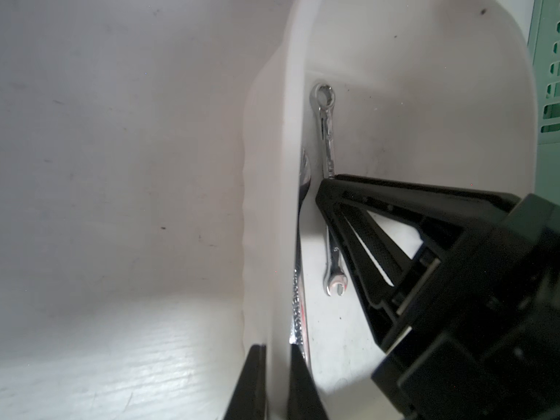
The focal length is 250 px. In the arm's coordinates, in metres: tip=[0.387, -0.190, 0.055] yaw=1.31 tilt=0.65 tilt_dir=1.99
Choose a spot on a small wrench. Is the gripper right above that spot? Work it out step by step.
Small wrench: at (322, 96)
Spot straight below the gripper: (236, 309)
Error right in the picture ~ 0.048 m
Error up in the picture ~ 0.108 m
Picture right, in the arm's axes = (cos(yaw), sin(yaw)) = (cos(1.31), sin(1.31)) = (0.258, 0.966)
Picture up, in the arm's axes = (-sin(yaw), cos(yaw)) = (-0.966, 0.258)
Move = error right * picture right + error up * picture up = 0.048 * (0.258, 0.966) + 0.108 * (-0.966, 0.258) = (-0.092, 0.074) m
Goal = tip + move = (0.387, -0.190) + (-0.092, 0.074) = (0.295, -0.116) m
Length of the move = sqrt((-0.092)**2 + 0.074**2) = 0.118 m
Lined up (within 0.02 m)? 0.118 >= 0.02, so no
